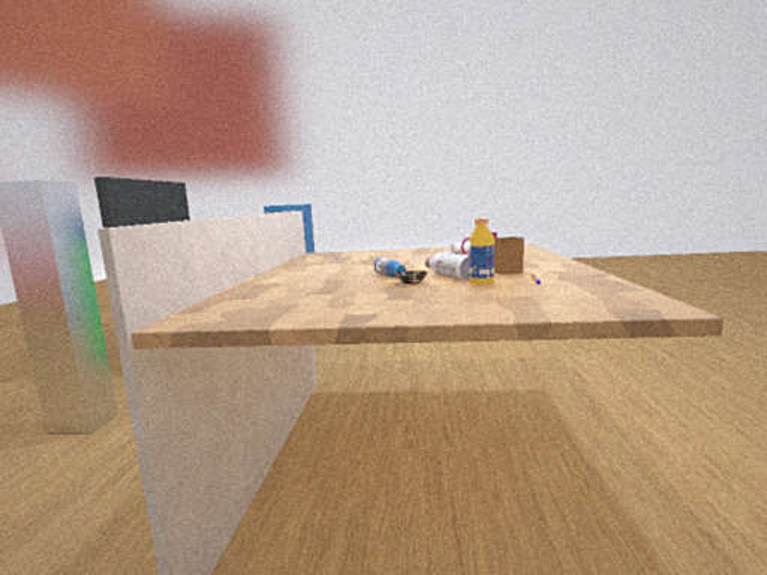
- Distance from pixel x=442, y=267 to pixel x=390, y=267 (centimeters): 14
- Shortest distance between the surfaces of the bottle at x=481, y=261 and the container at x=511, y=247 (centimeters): 9
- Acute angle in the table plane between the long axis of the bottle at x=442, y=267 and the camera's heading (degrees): 33
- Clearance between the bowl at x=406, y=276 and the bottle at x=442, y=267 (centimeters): 4
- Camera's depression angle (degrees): 11
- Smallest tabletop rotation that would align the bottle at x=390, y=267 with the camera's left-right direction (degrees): 63
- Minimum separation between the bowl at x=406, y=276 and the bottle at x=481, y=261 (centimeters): 10
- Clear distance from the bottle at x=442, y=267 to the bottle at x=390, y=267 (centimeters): 7
